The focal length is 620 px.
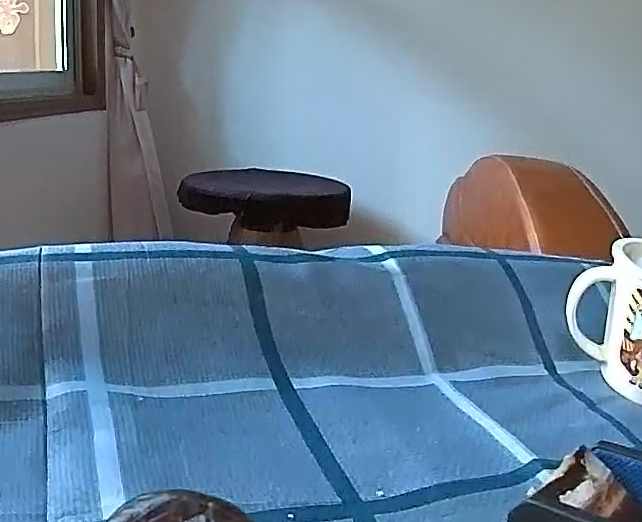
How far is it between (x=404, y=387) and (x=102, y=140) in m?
2.204

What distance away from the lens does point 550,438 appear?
0.328 metres

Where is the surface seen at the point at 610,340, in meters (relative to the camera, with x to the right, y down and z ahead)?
(0.216, 0.045, 0.417)

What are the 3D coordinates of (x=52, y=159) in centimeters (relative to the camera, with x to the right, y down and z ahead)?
(-89.0, -38.1, 195.9)

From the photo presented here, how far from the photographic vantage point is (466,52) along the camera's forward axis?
2358mm

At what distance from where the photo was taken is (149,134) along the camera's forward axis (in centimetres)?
237.5

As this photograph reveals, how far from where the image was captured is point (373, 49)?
2416 mm

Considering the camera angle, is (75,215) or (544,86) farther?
(544,86)

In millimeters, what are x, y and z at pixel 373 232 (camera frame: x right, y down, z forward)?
(224, -124, 2616)

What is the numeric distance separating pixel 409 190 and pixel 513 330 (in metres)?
2.156

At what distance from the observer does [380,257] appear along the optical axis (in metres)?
0.438

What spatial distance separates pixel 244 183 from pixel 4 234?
861 millimetres

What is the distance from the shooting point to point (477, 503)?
26.2 cm

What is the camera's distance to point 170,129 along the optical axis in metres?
2.596

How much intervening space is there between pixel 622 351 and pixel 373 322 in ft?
0.611

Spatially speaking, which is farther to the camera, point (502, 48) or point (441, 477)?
point (502, 48)

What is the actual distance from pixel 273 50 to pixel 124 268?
2.283m

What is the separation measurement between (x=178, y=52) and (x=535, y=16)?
148.2cm

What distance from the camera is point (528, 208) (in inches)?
53.26

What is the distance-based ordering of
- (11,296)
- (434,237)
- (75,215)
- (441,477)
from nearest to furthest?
(441,477)
(11,296)
(75,215)
(434,237)

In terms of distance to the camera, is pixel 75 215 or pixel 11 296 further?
pixel 75 215

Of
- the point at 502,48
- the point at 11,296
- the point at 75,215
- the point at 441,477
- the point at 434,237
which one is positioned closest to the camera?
the point at 441,477

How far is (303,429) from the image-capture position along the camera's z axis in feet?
1.000
